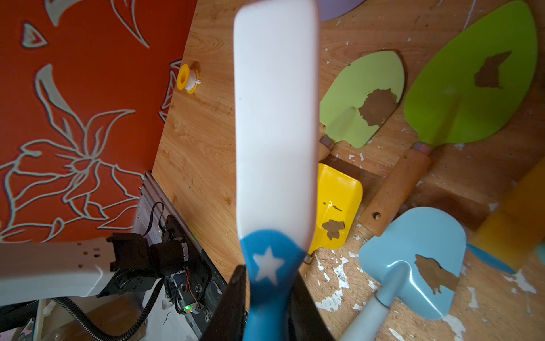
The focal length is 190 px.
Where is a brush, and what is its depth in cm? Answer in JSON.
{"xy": [274, 118], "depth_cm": 6.2}
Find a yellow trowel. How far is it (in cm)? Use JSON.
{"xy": [335, 203], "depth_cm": 22.4}
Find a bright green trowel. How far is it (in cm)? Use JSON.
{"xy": [472, 79], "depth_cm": 16.4}
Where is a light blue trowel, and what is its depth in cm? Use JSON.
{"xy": [413, 251], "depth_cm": 17.6}
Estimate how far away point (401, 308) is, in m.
0.18
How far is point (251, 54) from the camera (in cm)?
6.2
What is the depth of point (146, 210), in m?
0.58
